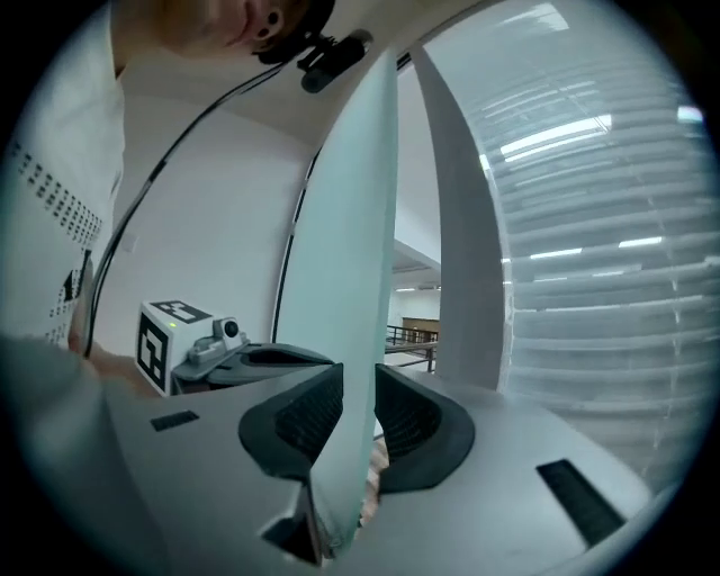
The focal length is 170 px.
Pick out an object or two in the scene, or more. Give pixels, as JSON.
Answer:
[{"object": "railing", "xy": [414, 334]}]

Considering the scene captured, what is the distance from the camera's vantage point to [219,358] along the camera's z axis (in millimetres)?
123

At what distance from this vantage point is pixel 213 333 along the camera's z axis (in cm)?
14.0
